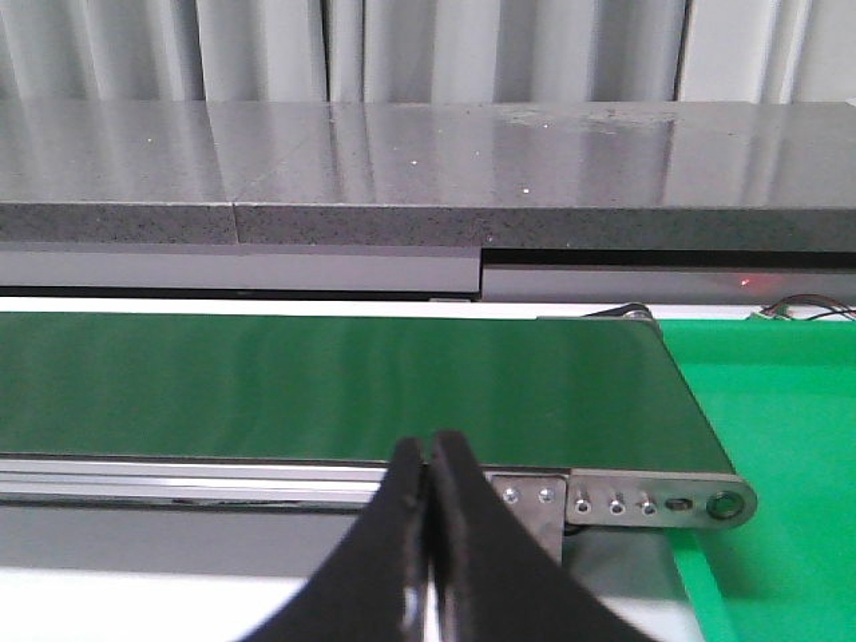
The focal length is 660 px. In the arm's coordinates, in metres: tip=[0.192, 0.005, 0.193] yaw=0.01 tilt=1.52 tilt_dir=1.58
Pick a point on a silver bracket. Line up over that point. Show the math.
Silver bracket: at (537, 498)
Where the gripper would land: below the picture
Offset right in the picture ≈ 0.048 m
Offset up in the picture ≈ 0.147 m
Picture right, in the arm's axes = (cos(yaw), sin(yaw)) = (cos(0.01), sin(0.01)) = (1.000, 0.010)
Picture up, in the arm's axes = (-sin(yaw), cos(yaw)) = (-0.010, 1.000)
Move = offset right × picture right + offset up × picture up = 0.048 × (1.000, 0.010) + 0.147 × (-0.010, 1.000) = (0.047, 0.147) m
Goal = tip + move = (0.192, 0.005) + (0.047, 0.147) = (0.239, 0.152) m
Distance to move = √(0.047² + 0.147²) = 0.154 m
Already lined up (within 0.02 m)? 0.154 ≥ 0.02, so no
